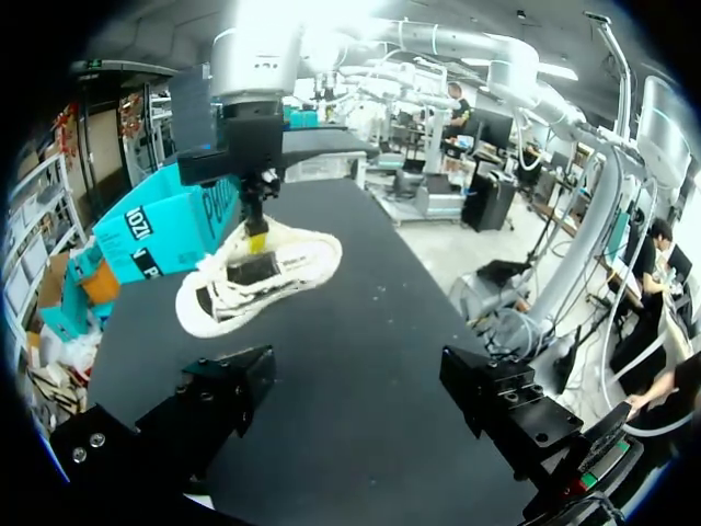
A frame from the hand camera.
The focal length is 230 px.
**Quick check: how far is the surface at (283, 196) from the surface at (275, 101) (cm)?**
around 50.2 cm

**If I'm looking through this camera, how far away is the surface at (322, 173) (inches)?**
around 111.2 in

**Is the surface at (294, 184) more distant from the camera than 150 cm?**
nope

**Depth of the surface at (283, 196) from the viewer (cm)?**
around 65.3 cm

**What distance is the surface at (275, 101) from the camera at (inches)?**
around 6.9 in

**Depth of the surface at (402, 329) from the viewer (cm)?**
around 32.1 cm

